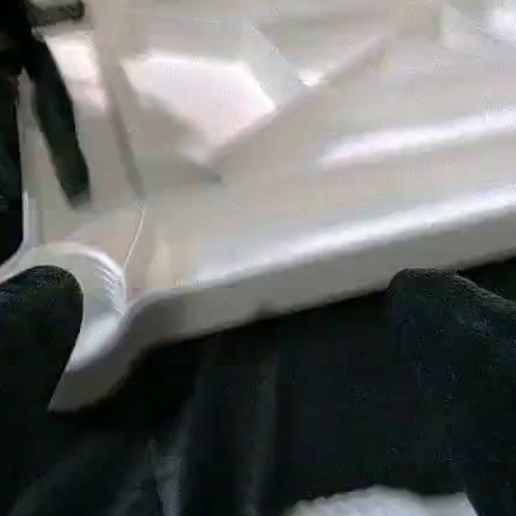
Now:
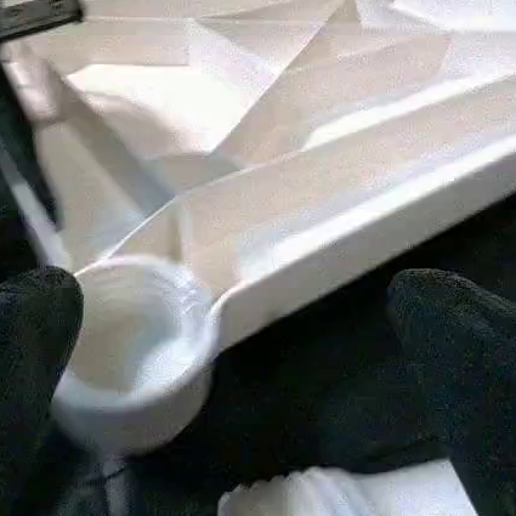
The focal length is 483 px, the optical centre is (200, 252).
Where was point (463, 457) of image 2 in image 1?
on the gripper
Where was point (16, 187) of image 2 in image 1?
moved
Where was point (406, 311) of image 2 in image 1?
on the gripper
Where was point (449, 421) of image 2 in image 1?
on the gripper
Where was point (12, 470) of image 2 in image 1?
on the gripper
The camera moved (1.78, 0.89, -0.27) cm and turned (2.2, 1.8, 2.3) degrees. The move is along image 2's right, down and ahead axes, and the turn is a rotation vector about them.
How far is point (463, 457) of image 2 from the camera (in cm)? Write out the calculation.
Match in image 1: it moves with the camera, so can't triangulate
Depth: about 7.9 cm
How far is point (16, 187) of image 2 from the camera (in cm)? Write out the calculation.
Match in image 1: it moved, so can't triangulate
Depth: about 24.8 cm
